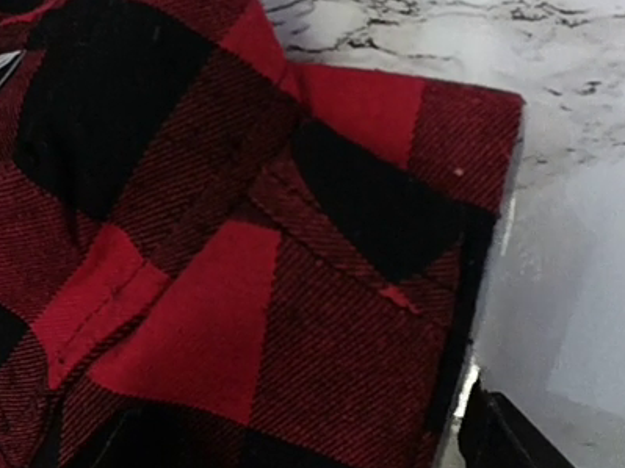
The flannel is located 4.3cm from the end effector's fingertips.
